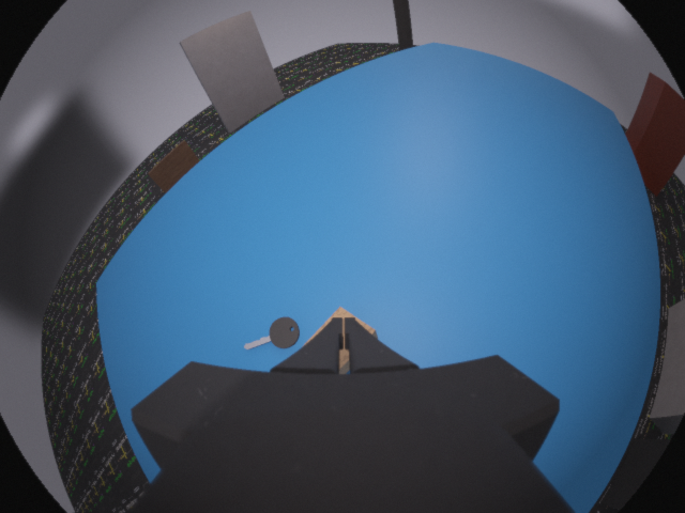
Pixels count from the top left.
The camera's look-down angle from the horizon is 58 deg.
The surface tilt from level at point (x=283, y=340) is 0 deg.
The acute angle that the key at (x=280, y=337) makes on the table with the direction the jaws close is 29 deg.
